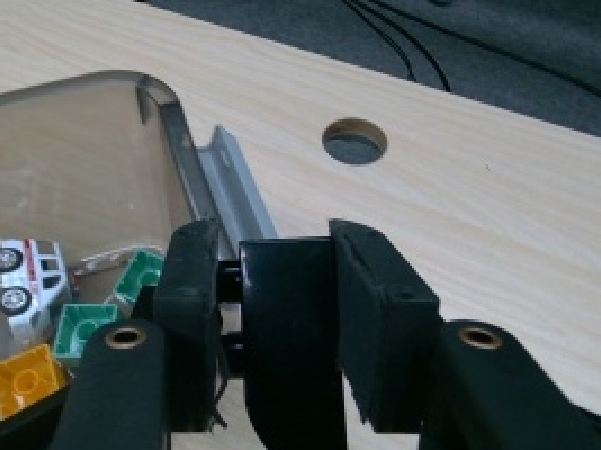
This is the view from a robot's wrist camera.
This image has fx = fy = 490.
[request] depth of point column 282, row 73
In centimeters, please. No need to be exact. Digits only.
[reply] 43
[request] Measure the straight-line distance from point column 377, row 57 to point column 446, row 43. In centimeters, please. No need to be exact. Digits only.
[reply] 21
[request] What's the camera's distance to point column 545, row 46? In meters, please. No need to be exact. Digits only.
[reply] 1.51
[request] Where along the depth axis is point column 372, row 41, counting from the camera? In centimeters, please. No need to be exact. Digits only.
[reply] 149
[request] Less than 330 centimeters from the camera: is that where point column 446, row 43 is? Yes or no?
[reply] Yes
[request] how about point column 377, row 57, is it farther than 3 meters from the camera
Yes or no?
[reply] No
